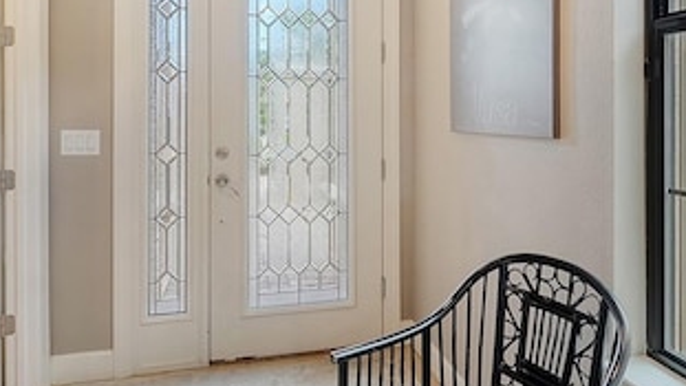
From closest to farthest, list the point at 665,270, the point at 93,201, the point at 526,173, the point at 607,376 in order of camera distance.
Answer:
the point at 607,376
the point at 665,270
the point at 526,173
the point at 93,201

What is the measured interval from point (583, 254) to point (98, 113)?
215 centimetres

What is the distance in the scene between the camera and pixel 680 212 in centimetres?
141

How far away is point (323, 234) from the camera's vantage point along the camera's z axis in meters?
2.95

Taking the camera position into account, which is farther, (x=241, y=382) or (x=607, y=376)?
(x=241, y=382)

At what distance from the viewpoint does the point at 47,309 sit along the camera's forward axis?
8.57 feet

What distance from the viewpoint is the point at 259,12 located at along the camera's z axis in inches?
107

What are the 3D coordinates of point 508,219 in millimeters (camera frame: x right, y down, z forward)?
(609, 87, 2004)

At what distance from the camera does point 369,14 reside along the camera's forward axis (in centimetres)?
281

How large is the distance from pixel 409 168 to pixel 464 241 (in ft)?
2.24

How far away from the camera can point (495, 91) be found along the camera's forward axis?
1992 mm

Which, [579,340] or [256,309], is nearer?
[579,340]

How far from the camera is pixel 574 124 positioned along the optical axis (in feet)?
5.17

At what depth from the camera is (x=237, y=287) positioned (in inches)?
112

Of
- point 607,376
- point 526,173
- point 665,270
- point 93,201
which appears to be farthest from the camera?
point 93,201

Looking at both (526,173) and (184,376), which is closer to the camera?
(526,173)

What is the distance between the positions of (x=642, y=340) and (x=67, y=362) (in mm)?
2393

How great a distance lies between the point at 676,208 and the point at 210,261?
2.08 metres

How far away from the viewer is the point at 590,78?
4.90 feet

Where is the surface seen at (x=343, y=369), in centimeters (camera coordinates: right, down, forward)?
(1, 43, 145)

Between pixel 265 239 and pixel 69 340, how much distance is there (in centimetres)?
98

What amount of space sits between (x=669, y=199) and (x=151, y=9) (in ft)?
7.57

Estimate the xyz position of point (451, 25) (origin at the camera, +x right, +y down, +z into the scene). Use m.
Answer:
(0.49, -0.76, 2.37)
